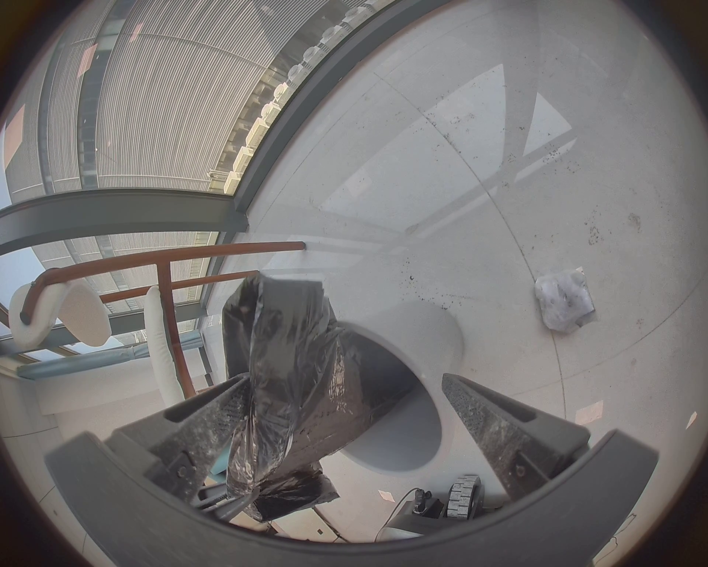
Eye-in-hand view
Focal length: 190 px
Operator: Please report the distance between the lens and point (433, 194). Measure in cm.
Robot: 34.1cm
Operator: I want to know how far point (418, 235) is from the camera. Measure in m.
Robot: 0.372m
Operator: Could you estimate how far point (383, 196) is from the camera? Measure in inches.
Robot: 15.8in
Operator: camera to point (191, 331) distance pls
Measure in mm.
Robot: 1924mm
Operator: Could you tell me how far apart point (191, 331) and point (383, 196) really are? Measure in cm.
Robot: 270.5cm
